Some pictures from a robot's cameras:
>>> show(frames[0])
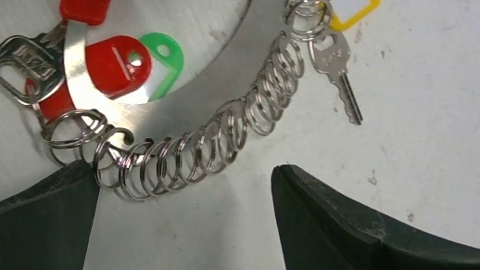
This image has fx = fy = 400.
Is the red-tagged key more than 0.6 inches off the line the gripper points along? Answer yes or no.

yes

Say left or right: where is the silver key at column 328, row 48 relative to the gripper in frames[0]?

right

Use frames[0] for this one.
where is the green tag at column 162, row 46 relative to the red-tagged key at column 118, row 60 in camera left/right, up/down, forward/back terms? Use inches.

right: 0.6 inches, up: 0.3 inches, forward: 0.5 inches

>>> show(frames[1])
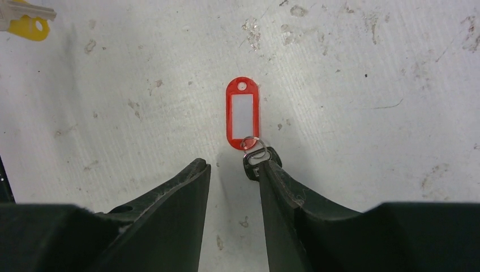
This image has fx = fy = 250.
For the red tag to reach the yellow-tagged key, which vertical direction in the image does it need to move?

up

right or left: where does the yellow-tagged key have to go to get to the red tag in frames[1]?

right

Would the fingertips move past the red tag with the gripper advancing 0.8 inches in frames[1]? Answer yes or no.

no

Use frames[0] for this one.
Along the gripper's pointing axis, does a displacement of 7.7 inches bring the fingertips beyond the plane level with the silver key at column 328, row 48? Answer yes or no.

yes

